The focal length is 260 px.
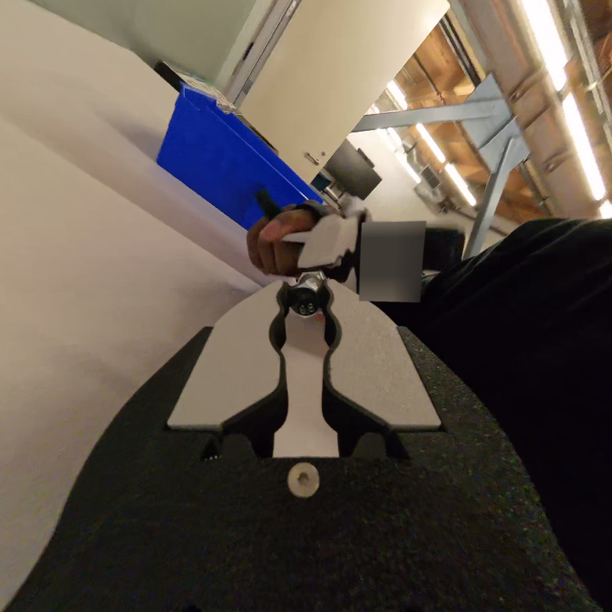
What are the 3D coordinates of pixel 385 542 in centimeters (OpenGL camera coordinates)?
(1.3, -3.9, -4.3)

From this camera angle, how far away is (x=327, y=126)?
242.8 centimetres

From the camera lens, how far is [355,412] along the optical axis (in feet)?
0.219

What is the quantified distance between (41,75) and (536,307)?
62.5 centimetres

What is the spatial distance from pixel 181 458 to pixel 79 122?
15.72 inches

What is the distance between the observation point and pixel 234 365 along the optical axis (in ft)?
0.261

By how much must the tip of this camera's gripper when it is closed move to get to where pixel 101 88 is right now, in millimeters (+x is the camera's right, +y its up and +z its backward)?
(-316, 326, -253)

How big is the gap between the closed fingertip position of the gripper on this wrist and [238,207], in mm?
301

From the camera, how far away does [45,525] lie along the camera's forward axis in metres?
0.089

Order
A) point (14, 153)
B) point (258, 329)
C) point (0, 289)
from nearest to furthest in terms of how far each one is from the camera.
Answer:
point (258, 329)
point (0, 289)
point (14, 153)

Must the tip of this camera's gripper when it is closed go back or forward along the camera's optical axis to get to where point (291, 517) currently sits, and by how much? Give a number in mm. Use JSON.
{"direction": "back", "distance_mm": 99}

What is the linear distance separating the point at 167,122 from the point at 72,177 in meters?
0.411

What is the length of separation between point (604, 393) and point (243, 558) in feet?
1.009

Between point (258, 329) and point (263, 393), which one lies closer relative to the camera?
point (263, 393)

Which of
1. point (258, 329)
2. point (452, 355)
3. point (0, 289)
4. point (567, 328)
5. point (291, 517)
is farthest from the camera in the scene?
point (452, 355)

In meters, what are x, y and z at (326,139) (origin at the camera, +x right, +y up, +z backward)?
(0.199, 1.610, -2.482)

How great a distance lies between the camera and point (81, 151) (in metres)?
0.252

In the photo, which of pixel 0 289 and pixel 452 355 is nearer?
pixel 0 289

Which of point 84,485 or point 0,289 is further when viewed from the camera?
point 0,289

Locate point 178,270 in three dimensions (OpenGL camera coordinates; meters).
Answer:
(-0.115, 0.032, -0.230)

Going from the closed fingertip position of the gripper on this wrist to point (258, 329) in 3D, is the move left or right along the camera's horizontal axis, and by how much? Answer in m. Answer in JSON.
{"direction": "left", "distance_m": 0.017}

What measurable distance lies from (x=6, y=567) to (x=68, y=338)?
0.089m

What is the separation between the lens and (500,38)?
2.538 metres

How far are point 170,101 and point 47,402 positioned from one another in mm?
819

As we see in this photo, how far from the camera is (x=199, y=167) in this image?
13.94 inches

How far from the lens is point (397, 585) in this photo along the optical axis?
3.8 cm

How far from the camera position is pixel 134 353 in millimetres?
152
